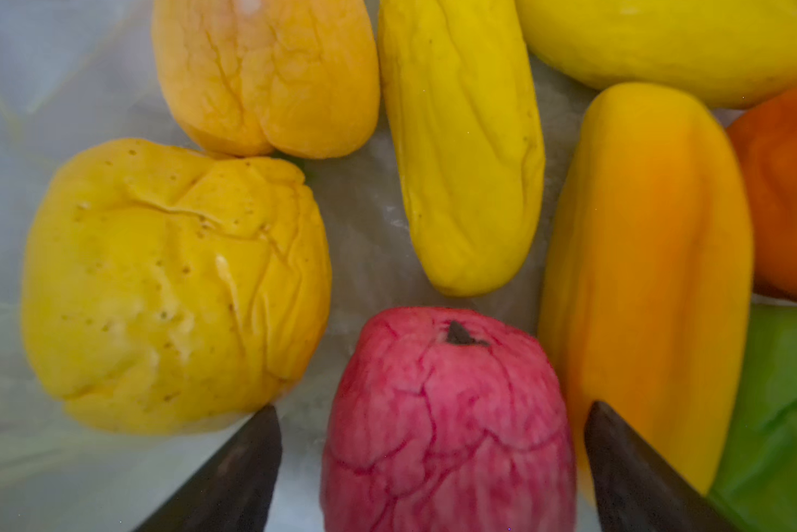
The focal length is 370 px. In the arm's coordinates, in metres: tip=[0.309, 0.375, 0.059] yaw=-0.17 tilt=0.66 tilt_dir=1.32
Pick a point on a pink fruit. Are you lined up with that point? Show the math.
Pink fruit: pixel (446, 461)
Spot straight below the gripper: (425, 424)
Offset right in the picture: about 0.003 m
Offset up in the picture: about -0.001 m
Picture right, in the arm's axes = (cos(yaw), sin(yaw)) = (cos(-0.17), sin(-0.17)) = (0.986, -0.169)
Picture up, in the arm's axes = (-sin(yaw), cos(yaw)) = (0.169, 0.986)
Move = offset right * picture right + offset up * picture up = 0.003 * (0.986, -0.169) + (-0.001) * (0.169, 0.986) = (0.003, -0.001) m
Target = tip + move = (0.309, 0.375) + (0.003, -0.001) = (0.312, 0.374) m
Length of the move = sqrt(0.003^2 + (-0.001)^2) = 0.003 m
Lined up (within 0.02 m)? 0.003 < 0.02, so yes
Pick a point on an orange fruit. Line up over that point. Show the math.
Orange fruit: pixel (650, 246)
Spot straight below the gripper: (425, 424)
Offset right in the picture: about 0.062 m
Offset up in the picture: about 0.042 m
Picture right, in the arm's axes = (cos(yaw), sin(yaw)) = (cos(-0.17), sin(-0.17)) = (0.986, -0.169)
Picture up, in the arm's axes = (-sin(yaw), cos(yaw)) = (0.169, 0.986)
Move = offset right * picture right + offset up * picture up = 0.062 * (0.986, -0.169) + 0.042 * (0.169, 0.986) = (0.068, 0.031) m
Target = tip + move = (0.309, 0.375) + (0.068, 0.031) = (0.377, 0.406) m
Length of the move = sqrt(0.068^2 + 0.031^2) = 0.075 m
Already lined up (within 0.02 m)? 0.075 >= 0.02, so no
